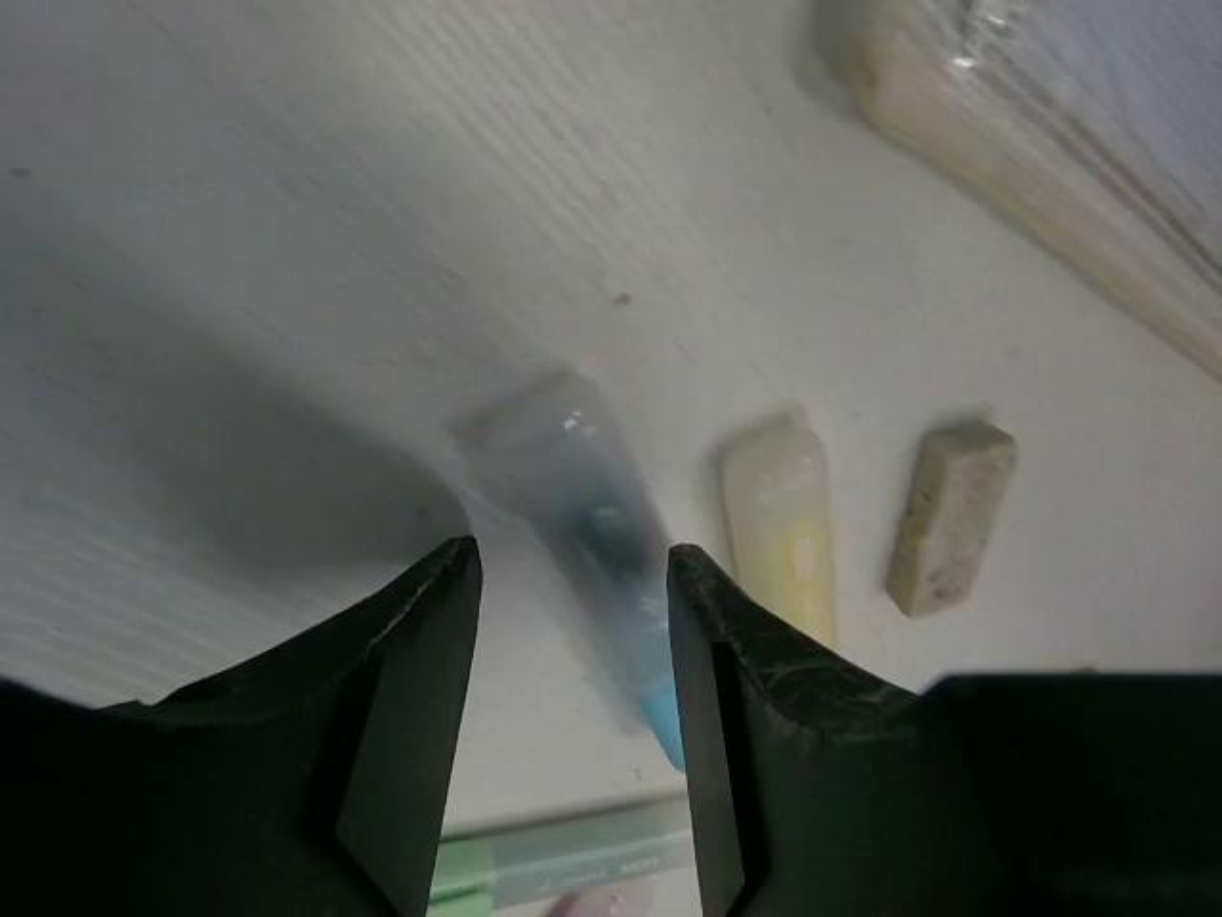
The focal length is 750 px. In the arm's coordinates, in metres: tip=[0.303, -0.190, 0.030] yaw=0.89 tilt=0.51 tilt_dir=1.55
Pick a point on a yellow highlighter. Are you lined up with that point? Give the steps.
Yellow highlighter: at (783, 526)
Where the gripper would land: (544, 510)
Gap right in the image ≈ 0.058 m
Gap up in the image ≈ -0.017 m
Image right, in the arm's axes = (cos(yaw), sin(yaw)) = (cos(0.89), sin(0.89)) = (0.629, 0.777)
Image up, in the arm's axes = (-sin(yaw), cos(yaw)) = (-0.777, 0.629)
Move = gap right · image right + gap up · image up = 0.058 · (0.629, 0.777) + (-0.017) · (-0.777, 0.629) = (0.050, 0.034) m
Target = tip + move = (0.303, -0.190) + (0.050, 0.034) = (0.353, -0.156) m
Distance to move = √(0.050² + 0.034²) = 0.060 m
Lined up (within 0.02 m)? 0.060 ≥ 0.02, so no
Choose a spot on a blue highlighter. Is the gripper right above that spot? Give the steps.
Blue highlighter: at (573, 488)
Where the gripper would land: (544, 510)
Gap right in the image ≈ 0.006 m
Gap up in the image ≈ 0.004 m
Image right, in the arm's axes = (cos(yaw), sin(yaw)) = (cos(0.89), sin(0.89)) = (0.629, 0.777)
Image up, in the arm's axes = (-sin(yaw), cos(yaw)) = (-0.777, 0.629)
Move = gap right · image right + gap up · image up = 0.006 · (0.629, 0.777) + 0.004 · (-0.777, 0.629) = (0.001, 0.007) m
Target = tip + move = (0.303, -0.190) + (0.001, 0.007) = (0.304, -0.183) m
Distance to move = √(0.001² + 0.007²) = 0.007 m
Lined up (within 0.02 m)? 0.007 < 0.02, so yes
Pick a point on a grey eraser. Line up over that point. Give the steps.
Grey eraser: at (951, 516)
Where the gripper would land: (544, 510)
Gap right in the image ≈ 0.109 m
Gap up in the image ≈ -0.025 m
Image right, in the arm's axes = (cos(yaw), sin(yaw)) = (cos(0.89), sin(0.89)) = (0.629, 0.777)
Image up, in the arm's axes = (-sin(yaw), cos(yaw)) = (-0.777, 0.629)
Move = gap right · image right + gap up · image up = 0.109 · (0.629, 0.777) + (-0.025) · (-0.777, 0.629) = (0.088, 0.069) m
Target = tip + move = (0.303, -0.190) + (0.088, 0.069) = (0.391, -0.121) m
Distance to move = √(0.088² + 0.069²) = 0.112 m
Lined up to begin with (within 0.02 m)? 0.112 ≥ 0.02, so no
